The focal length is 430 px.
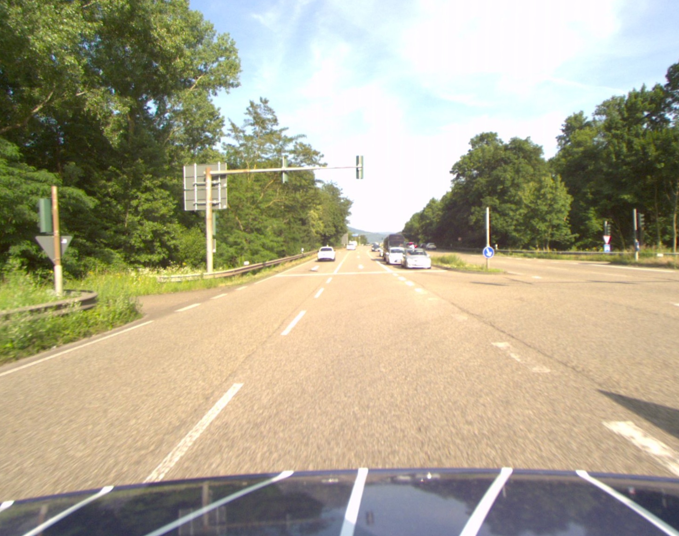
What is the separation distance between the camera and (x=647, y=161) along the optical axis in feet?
144

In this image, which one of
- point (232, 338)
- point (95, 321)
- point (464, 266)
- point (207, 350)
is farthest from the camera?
point (464, 266)

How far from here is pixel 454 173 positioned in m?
73.4

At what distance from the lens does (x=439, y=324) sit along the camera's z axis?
28.9ft

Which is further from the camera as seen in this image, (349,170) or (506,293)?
(349,170)

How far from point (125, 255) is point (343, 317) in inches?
1221

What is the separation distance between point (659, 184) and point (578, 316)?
4961 centimetres

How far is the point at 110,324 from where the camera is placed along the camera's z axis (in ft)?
31.9

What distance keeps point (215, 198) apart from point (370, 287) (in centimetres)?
944

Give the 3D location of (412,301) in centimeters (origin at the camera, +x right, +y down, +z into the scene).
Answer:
(222, 98, 1251)

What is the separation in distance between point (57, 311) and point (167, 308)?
537cm

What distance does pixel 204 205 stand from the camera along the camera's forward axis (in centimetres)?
2164

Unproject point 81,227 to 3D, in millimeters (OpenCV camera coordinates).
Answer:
(-19211, -3049, 33049)

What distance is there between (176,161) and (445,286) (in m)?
45.0

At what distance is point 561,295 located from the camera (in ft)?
40.2

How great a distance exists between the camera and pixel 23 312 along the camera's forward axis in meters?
8.43

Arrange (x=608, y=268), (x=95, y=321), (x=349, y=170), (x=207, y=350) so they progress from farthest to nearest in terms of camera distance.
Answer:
(x=608, y=268) > (x=349, y=170) > (x=95, y=321) > (x=207, y=350)

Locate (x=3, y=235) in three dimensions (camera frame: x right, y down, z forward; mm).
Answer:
(-17086, -1691, 22781)

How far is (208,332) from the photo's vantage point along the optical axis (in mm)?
9314

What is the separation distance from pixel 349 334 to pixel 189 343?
3.09 m

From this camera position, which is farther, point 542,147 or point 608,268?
point 542,147

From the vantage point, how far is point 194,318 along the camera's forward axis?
38.3 ft
